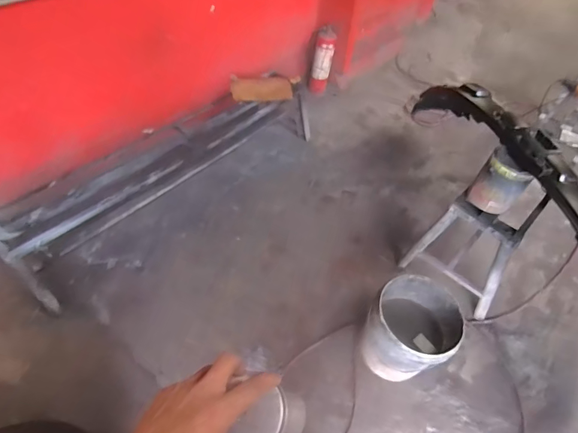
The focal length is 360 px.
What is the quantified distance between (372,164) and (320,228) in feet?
2.405

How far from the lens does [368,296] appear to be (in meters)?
1.658

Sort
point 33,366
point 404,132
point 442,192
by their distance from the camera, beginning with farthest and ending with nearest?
point 404,132 → point 442,192 → point 33,366

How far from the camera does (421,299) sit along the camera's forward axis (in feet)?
4.335

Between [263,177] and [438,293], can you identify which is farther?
[263,177]

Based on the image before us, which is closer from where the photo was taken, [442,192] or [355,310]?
[355,310]

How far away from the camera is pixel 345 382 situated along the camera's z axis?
1.356 metres

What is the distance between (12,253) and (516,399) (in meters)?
1.929

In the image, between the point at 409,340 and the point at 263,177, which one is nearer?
the point at 409,340

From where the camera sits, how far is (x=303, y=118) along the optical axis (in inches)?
94.75

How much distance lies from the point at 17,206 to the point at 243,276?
0.951m

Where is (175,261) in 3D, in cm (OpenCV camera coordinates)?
(-50.9, 19.8, 159.4)

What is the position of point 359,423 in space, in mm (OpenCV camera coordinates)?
(251, 743, 1290)

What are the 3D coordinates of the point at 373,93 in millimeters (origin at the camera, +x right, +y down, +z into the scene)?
(627, -918, 2666)

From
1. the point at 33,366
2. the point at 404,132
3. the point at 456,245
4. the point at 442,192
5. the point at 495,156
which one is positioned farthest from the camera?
the point at 404,132

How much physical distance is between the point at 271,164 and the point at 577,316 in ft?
5.653

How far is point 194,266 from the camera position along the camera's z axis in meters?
1.615

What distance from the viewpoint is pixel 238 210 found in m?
1.998

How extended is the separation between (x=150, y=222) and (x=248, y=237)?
47.9 centimetres

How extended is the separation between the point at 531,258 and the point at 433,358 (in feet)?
3.271

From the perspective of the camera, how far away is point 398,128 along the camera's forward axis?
2431 millimetres

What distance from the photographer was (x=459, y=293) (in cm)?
159.8

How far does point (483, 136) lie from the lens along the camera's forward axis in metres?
2.088
